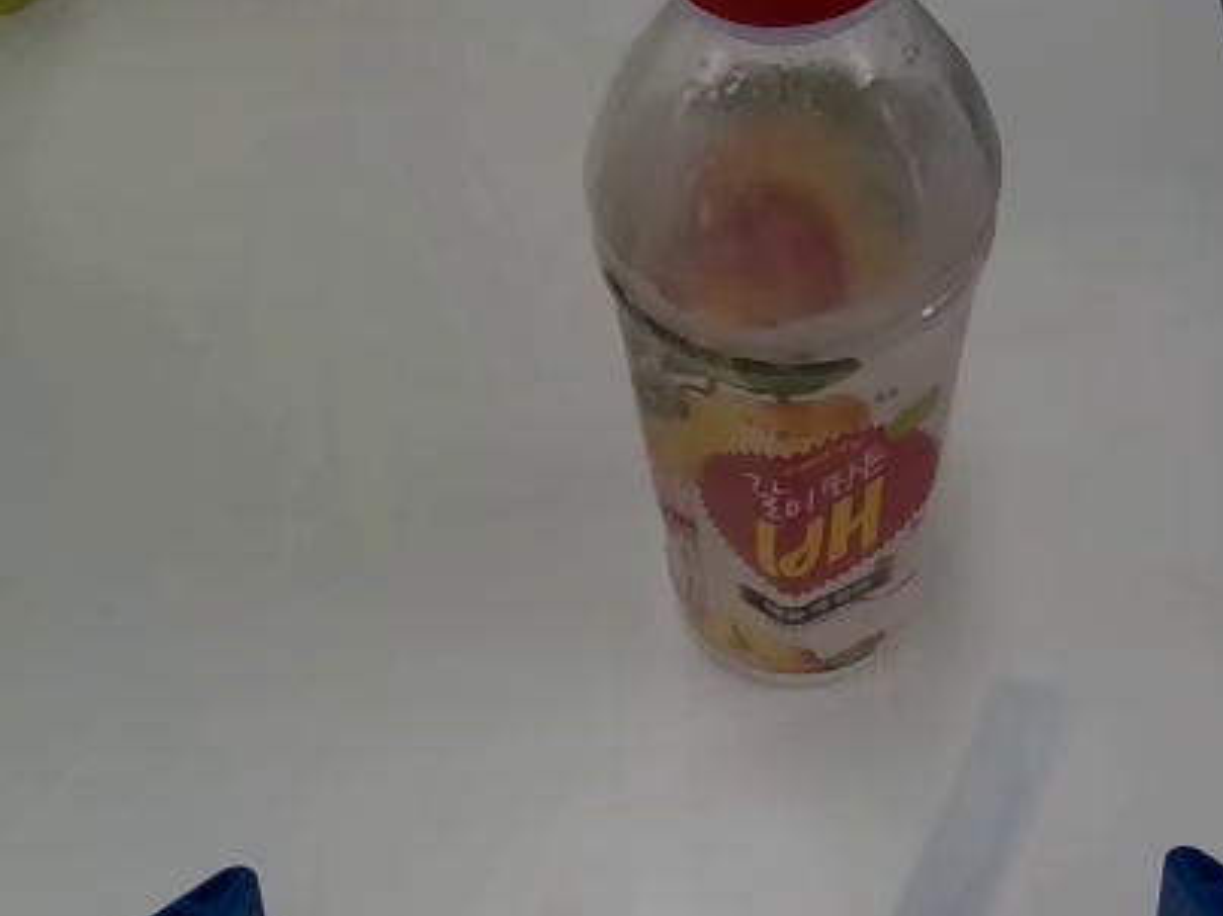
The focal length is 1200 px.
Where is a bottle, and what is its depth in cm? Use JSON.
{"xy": [796, 210], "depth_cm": 17.2}
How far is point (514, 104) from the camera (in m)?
0.412
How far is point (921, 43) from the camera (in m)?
0.169
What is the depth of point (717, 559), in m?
0.259
